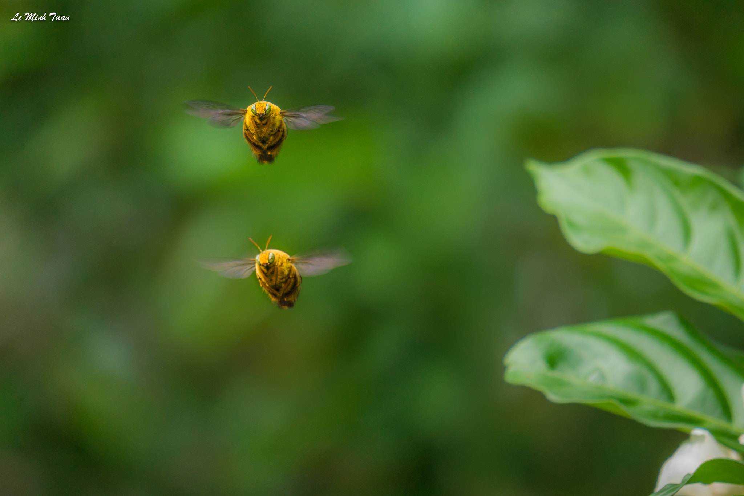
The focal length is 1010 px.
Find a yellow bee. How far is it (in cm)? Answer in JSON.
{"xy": [262, 122], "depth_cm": 30.0}
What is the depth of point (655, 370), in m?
0.30
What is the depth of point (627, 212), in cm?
32.7
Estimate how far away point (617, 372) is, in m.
0.30
